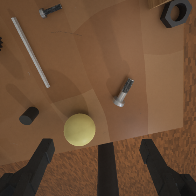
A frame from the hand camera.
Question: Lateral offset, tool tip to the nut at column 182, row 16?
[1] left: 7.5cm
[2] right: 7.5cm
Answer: [2]

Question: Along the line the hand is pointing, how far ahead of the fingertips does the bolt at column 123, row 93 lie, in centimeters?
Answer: 3.0cm

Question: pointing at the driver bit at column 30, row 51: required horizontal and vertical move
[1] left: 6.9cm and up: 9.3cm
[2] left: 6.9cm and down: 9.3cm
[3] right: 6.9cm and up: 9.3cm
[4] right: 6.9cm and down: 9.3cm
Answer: [1]

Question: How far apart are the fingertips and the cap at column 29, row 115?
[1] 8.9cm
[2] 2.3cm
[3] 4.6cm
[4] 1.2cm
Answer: [1]

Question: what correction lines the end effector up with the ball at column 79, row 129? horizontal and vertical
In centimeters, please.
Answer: Left: 2.0cm and up: 1.5cm

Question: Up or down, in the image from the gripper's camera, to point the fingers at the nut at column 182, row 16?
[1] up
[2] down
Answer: [1]

